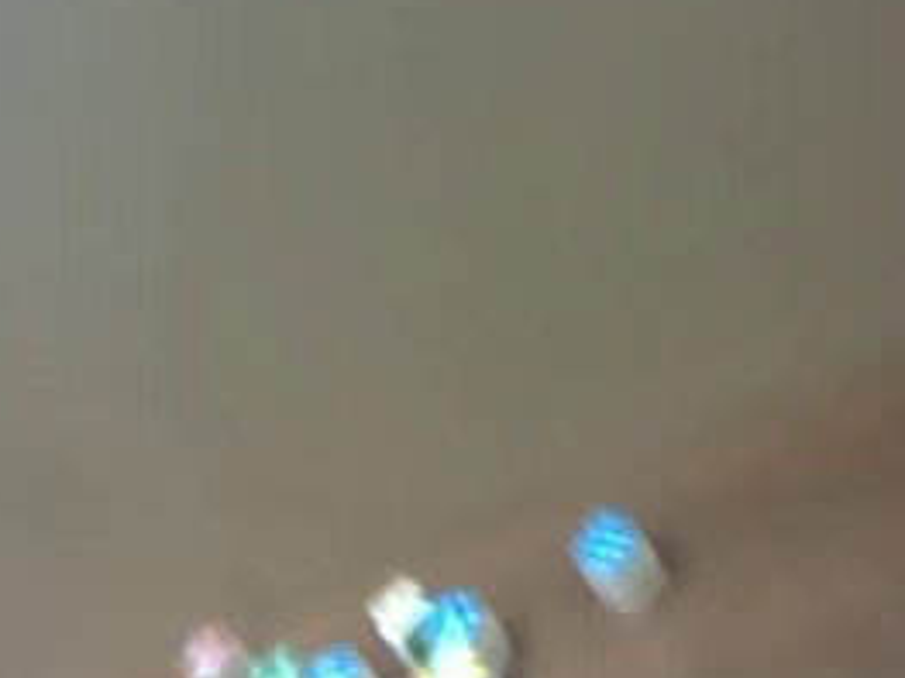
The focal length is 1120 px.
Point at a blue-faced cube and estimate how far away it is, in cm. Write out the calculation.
Position in the image: (614, 552)
Opposite edges: (588, 519), (648, 608)
Size in the image = √((648 − 588)² + (608 − 519)²) = 107 px
Actual size ≈ 5.3 cm
Distance = focal length × actual size ÷ size in the image = 1120 × 5.3 ÷ 107 = 55.5 cm
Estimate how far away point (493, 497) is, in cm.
73.0
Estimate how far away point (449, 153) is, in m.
0.648
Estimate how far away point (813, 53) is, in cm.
60.3
